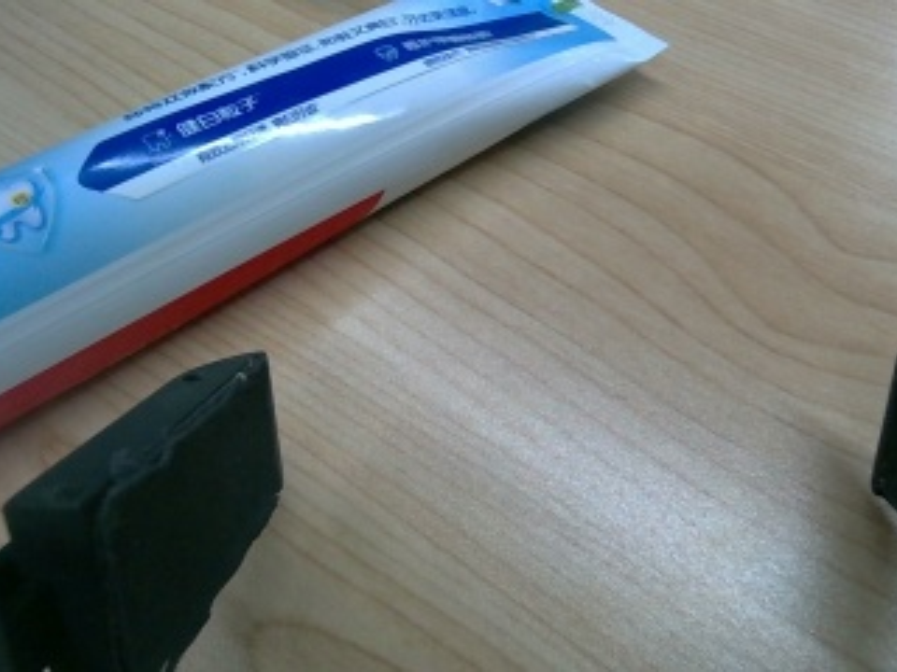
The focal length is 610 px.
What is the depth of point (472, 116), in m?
0.129
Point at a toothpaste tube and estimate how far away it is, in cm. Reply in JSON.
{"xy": [91, 245], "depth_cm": 10.2}
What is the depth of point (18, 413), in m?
0.109
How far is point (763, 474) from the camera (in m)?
0.103
